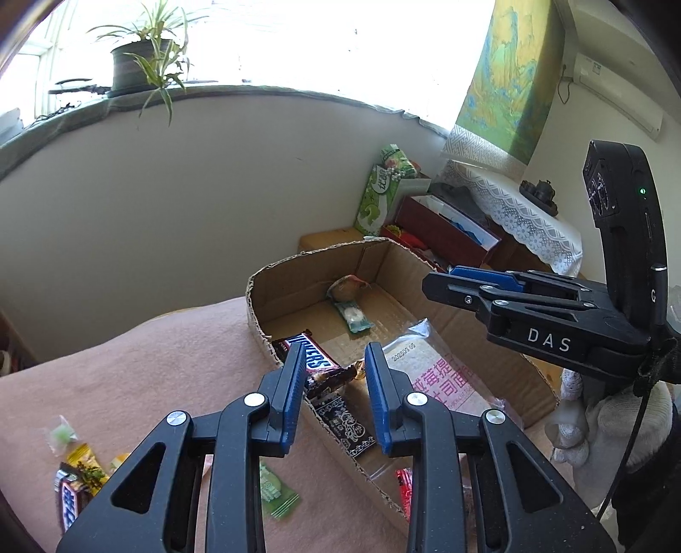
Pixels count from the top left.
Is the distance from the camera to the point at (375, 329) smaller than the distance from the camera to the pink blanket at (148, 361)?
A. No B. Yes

A

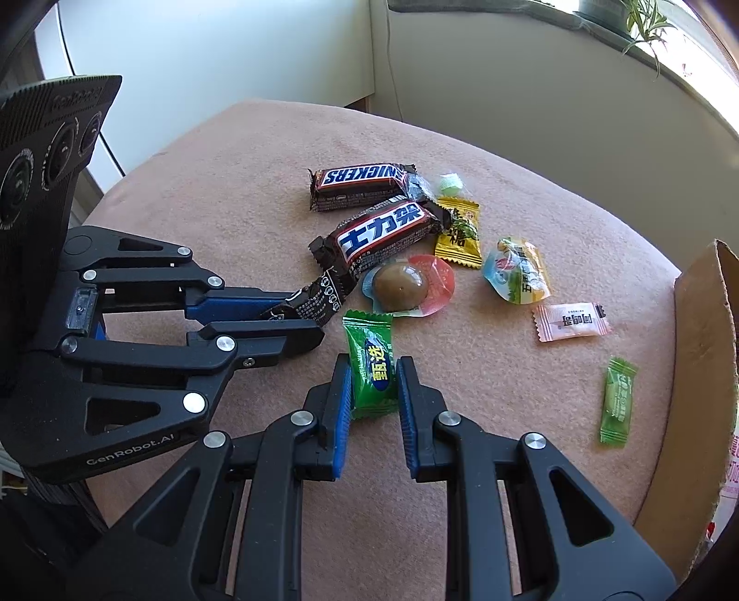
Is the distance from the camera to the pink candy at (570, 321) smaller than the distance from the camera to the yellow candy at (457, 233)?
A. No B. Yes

B

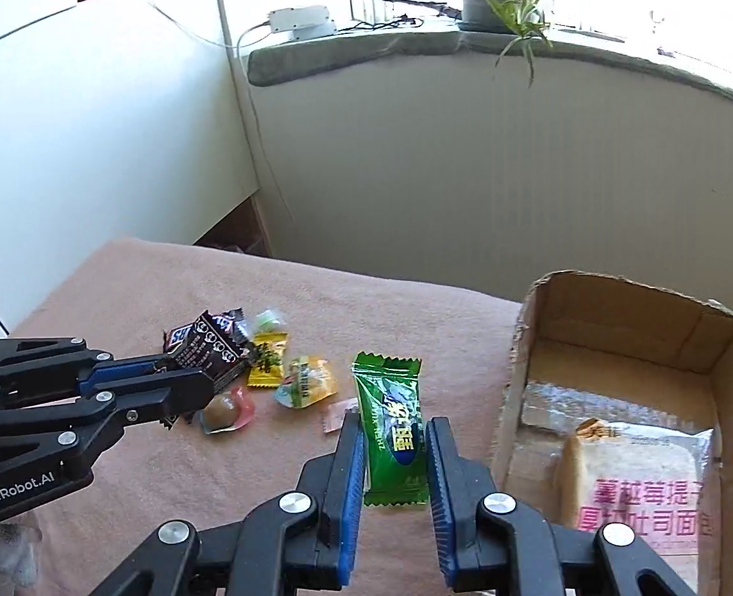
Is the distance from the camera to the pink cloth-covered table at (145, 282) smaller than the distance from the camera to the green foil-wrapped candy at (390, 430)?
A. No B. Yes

A

